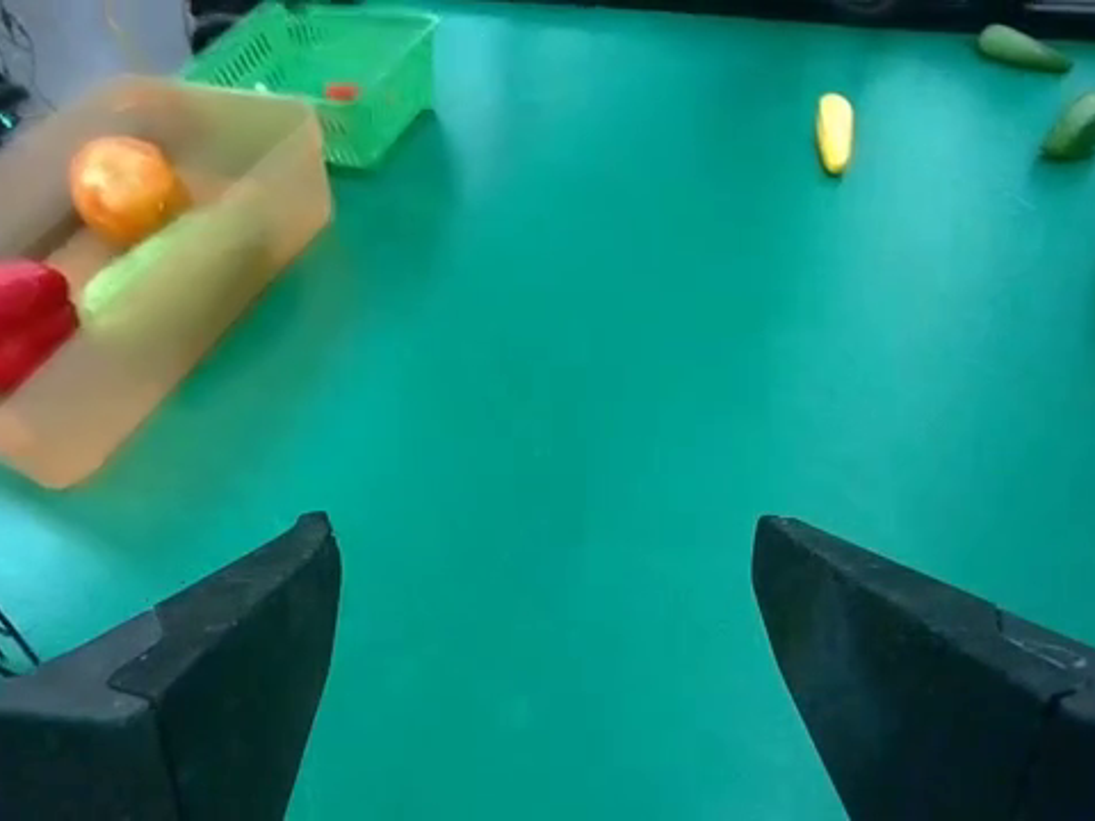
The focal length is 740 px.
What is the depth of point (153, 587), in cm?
31.9
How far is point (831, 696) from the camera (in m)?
0.086
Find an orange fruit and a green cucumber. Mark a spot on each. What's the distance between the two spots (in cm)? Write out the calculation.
Orange fruit: at (128, 192), depth: about 42.8 cm
Green cucumber: at (1087, 122), depth: about 38.0 cm
Offset in the image plane: about 52.1 cm
Depth offset = 42.8 - 38.0 = 4.8 cm
Distance = sqrt(offset in the image plane^2 + depth offset^2) = sqrt(52.1^2 + 4.8^2) = 52.3 cm
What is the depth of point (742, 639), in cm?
26.7
